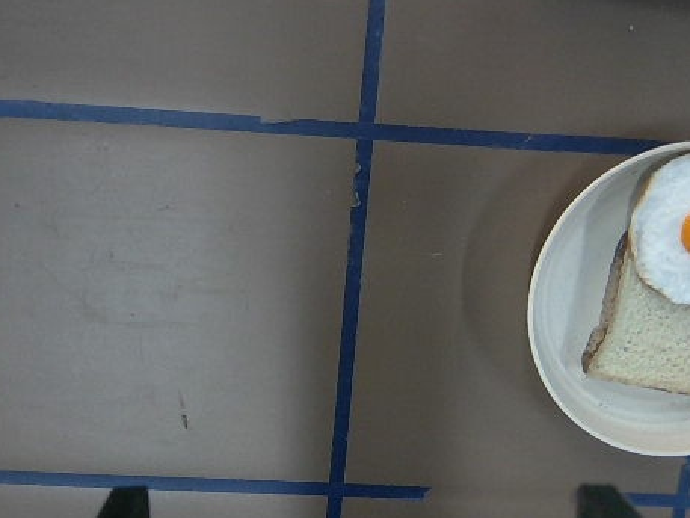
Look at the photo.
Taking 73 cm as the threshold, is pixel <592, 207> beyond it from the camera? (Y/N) N.
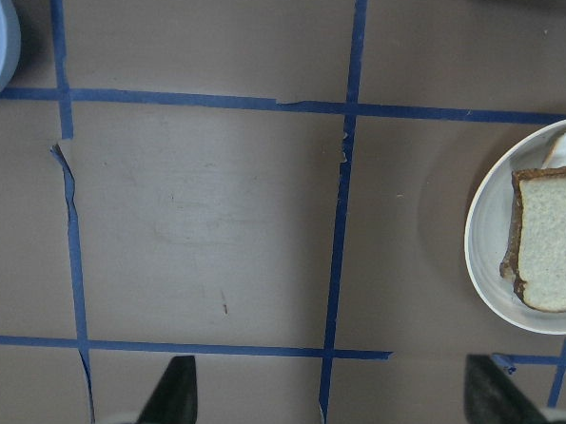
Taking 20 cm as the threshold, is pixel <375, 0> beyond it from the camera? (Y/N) Y.
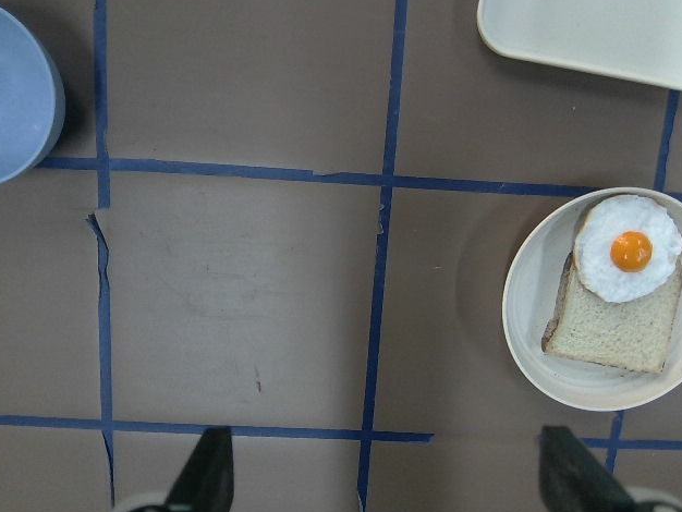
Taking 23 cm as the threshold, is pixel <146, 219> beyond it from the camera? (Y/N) Y.
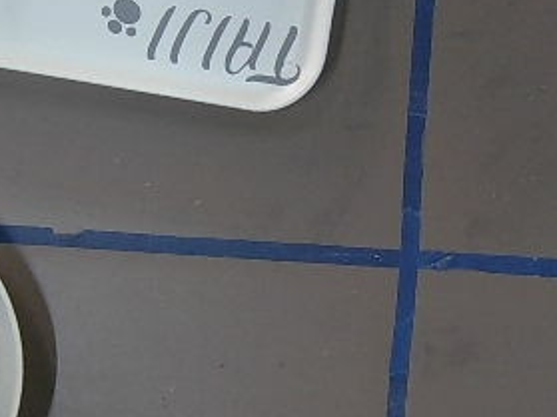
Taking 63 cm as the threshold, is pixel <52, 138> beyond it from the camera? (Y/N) N.
